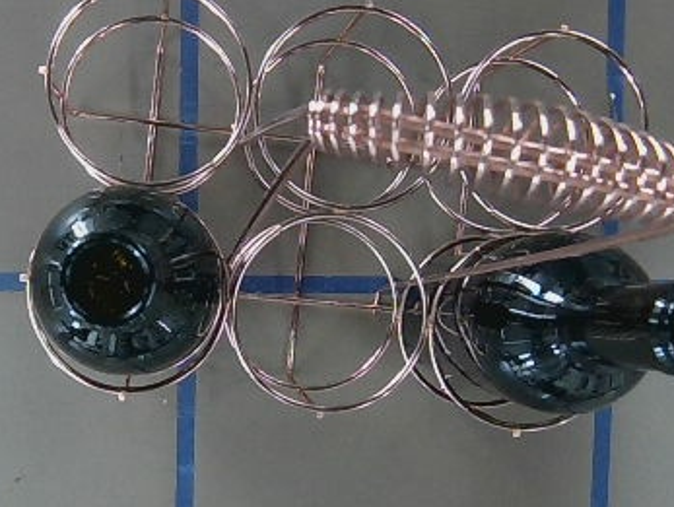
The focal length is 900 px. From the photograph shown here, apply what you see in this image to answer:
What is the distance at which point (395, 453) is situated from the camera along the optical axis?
1.678 ft

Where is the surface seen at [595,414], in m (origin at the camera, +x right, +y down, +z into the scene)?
(0.148, 0.093, 0.531)

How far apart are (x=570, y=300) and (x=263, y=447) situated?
0.23 m

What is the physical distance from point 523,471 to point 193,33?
12.16 inches

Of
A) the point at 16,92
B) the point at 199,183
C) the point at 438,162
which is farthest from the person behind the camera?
the point at 16,92

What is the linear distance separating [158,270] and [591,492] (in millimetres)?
375

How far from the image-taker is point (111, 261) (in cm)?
23.4

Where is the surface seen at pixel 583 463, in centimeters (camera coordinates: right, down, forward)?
(14.2, 12.2, 53.0)

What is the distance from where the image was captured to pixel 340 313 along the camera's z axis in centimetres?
50.5

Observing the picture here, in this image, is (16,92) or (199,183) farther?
(16,92)

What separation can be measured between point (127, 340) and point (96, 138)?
20.4 cm

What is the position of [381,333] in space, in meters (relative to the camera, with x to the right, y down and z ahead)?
(0.025, 0.045, 0.509)

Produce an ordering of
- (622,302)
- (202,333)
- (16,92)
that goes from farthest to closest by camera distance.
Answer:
(16,92) > (202,333) > (622,302)

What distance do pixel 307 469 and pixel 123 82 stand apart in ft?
0.78

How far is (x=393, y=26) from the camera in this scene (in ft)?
1.67

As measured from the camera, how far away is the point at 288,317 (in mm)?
500

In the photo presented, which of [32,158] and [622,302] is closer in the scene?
[622,302]

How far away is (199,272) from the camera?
0.33m

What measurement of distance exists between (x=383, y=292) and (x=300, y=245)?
2.13 inches

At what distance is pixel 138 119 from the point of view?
484 millimetres

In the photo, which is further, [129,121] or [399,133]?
[129,121]

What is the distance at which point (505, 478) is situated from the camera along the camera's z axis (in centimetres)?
52.2

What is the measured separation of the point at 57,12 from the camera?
1.568 ft
